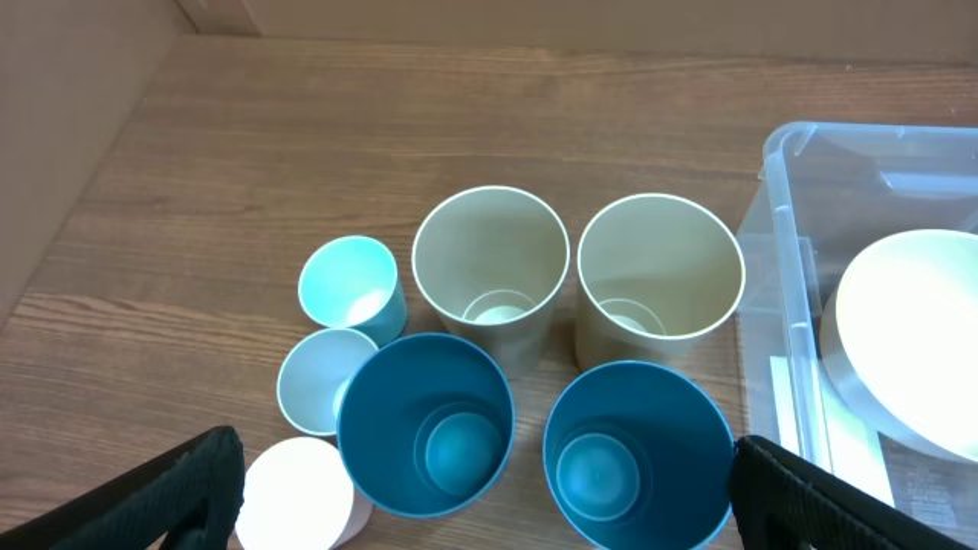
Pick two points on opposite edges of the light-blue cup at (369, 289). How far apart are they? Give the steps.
Real span: about 8.3 cm
Edge pixels: (305, 267), (406, 302)
Span in the image = sqrt((406 - 305)^2 + (302 - 267)^2) = 107 px
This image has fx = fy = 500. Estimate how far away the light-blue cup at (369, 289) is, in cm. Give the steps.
Depth = focal length * real span / span in the image = 500 * 8.3 / 107 = 38.8 cm
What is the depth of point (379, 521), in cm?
38.0
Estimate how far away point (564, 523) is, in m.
0.370
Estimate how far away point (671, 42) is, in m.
0.553
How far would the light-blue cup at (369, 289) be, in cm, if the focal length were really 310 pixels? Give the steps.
Depth = focal length * real span / span in the image = 310 * 8.3 / 107 = 24.0 cm
